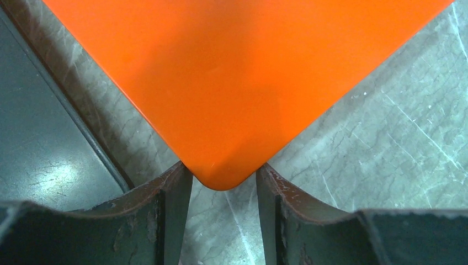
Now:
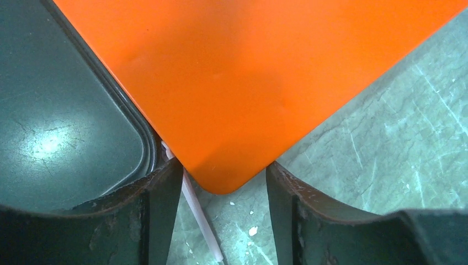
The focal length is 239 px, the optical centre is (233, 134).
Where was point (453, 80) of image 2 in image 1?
[430, 106]
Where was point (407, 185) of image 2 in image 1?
hidden
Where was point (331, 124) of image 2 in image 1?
[299, 168]
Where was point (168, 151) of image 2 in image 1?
hidden
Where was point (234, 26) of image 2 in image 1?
[158, 98]
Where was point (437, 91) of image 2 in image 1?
[414, 120]
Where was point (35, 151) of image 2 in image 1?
out of view
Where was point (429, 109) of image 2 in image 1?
[406, 140]
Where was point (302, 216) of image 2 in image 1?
on the gripper
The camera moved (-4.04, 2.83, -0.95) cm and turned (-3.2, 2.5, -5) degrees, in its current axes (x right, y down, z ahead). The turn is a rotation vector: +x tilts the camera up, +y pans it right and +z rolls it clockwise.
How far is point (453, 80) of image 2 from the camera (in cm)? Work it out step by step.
In image 1: (430, 106)
Lens distortion: small
With the camera's turn undone = (430, 106) rotated by (3.2, -2.5, 5) degrees = (416, 110)
Parallax in x = 416 − 453 = -37 px
Pixels from centre = 416 − 233 = 183 px
Depth = (focal length × move right − pixels from centre × move ahead) ÷ parallax = (239 × (-4.04) − 183 × (-0.95)) ÷ (-37) = (-965.56 − (-173.85)) ÷ (-37) = -791.71 ÷ (-37) = 21.4 cm
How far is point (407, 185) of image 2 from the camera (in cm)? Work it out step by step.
In image 1: hidden, so can't triangulate
Depth ≈ 20.6 cm
